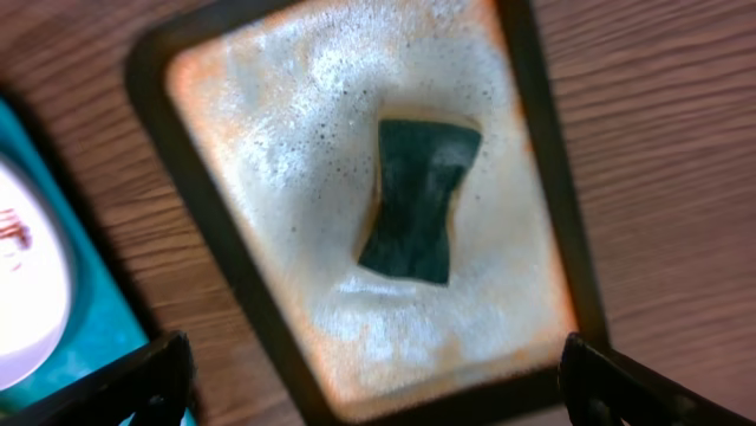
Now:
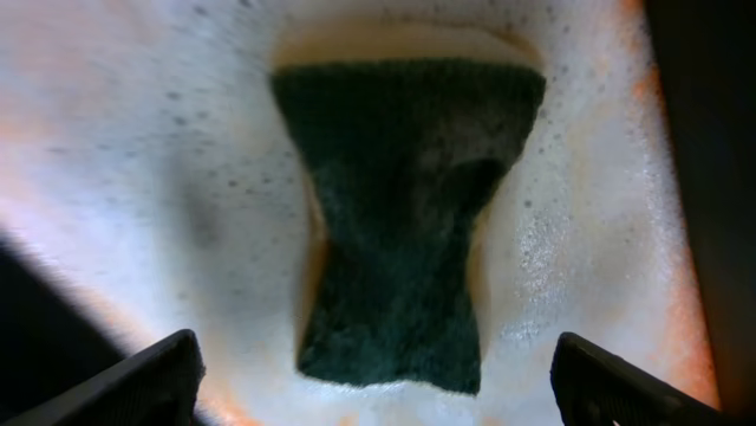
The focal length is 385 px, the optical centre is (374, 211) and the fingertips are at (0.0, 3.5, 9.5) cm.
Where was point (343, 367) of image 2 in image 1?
[383, 264]
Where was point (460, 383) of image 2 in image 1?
[437, 279]
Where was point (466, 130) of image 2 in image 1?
[452, 151]
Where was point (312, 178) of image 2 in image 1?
[381, 168]
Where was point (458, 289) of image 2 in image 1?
[442, 228]
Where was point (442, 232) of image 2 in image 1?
[438, 198]
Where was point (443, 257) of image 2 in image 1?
[437, 211]
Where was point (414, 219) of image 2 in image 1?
[427, 187]
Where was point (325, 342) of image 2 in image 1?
[376, 248]
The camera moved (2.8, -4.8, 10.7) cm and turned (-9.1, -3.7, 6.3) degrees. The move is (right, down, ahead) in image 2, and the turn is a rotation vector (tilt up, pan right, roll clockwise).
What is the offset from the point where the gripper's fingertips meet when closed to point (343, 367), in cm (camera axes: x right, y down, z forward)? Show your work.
Same point in image 1: (383, 264)
Lens distortion: small
Without the rotation = (383, 264) rotated by (9.1, 3.7, -6.3) degrees = (410, 200)
Disparity in y = 200 - 367 = -167 px
Pixels from centre = 200 - 211 = -11 px
Depth = (focal length * move down - pixels from centre * move ahead) / disparity = (385 * (-4.8) - (-11) * 10.7) / (-167) = (-1848 - (-117.7)) / (-167) = -1730.3 / (-167) = 10.4 cm
Right of the camera = (x - centre x) * depth / focal length = (343 - 374) * 10.4 / 385 = -0.8 cm
Down from the camera = (y - centre y) * depth / focal length = (367 - 211) * 10.4 / 385 = 4.2 cm
Offset = (right, down, depth) - fingertips = (-0.8, 4.2, 10.4) - (0.0, 3.5, 9.5) = (-0.8, 0.7, 0.9) cm
Is that point where the fingertips would close? maybe
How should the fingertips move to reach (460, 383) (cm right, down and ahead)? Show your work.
Same point in image 1: (437, 279)
Lens distortion: small
Without the rotation = (437, 279) rotated by (9.1, 3.7, -6.3) degrees = (466, 209)
Disparity in y = 209 - 383 = -174 px
Pixels from centre = 209 - 211 = -2 px
Depth = (focal length * move down - pixels from centre * move ahead) / disparity = (385 * (-4.8) - (-2) * 10.7) / (-174) = (-1848 - (-21.4)) / (-174) = -1826.6 / (-174) = 10.5 cm
Right of the camera = (x - centre x) * depth / focal length = (460 - 374) * 10.5 / 385 = 2.3 cm
Down from the camera = (y - centre y) * depth / focal length = (383 - 211) * 10.5 / 385 = 4.7 cm
Offset = (right, down, depth) - fingertips = (2.3, 4.7, 10.5) - (0.0, 3.5, 9.5) = (2.3, 1.2, 1.0) cm
Is that point where the fingertips would close? maybe
